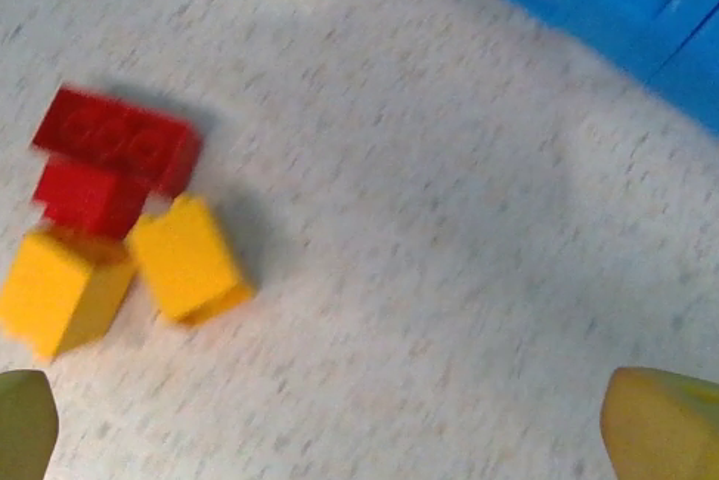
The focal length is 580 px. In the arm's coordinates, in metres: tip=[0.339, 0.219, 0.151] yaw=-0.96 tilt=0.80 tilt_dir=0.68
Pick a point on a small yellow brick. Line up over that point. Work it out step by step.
Small yellow brick: at (192, 275)
Spot straight below the gripper: (351, 391)
Error right in the image ≈ -0.056 m
Error up in the image ≈ 0.040 m
Image right, in the arm's axes = (cos(yaw), sin(yaw)) = (cos(-0.96), sin(-0.96)) = (0.574, -0.819)
Image up, in the arm's axes = (-sin(yaw), cos(yaw)) = (0.819, 0.574)
Move = error right × image right + error up × image up = -0.056 × (0.574, -0.819) + 0.040 × (0.819, 0.574) = (0.001, 0.069) m
Goal = tip + move = (0.339, 0.219) + (0.001, 0.069) = (0.340, 0.288) m
Distance to move = √(0.001² + 0.069²) = 0.069 m
Lined up already (within 0.02 m)? 0.069 ≥ 0.02, so no
